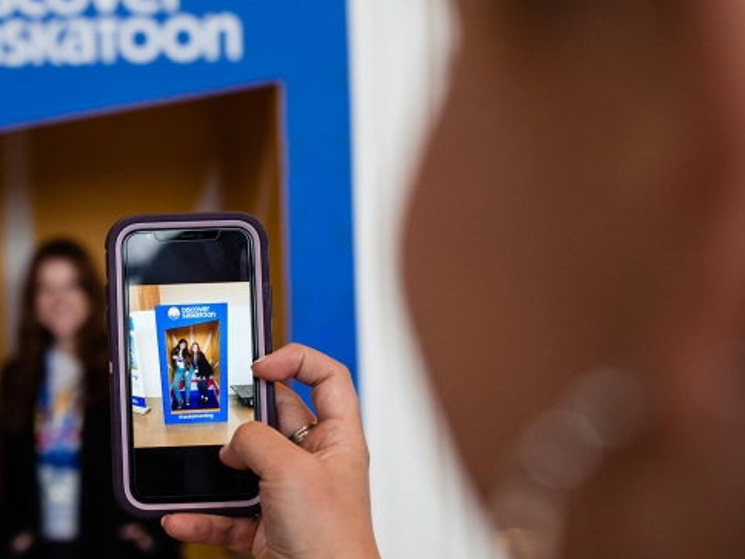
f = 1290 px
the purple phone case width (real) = 0.08 m
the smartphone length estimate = 0.15 m
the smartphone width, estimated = 0.08 m
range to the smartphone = 0.66 m
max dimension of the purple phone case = 0.15 m
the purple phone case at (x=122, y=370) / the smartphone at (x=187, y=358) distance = 0.03 m
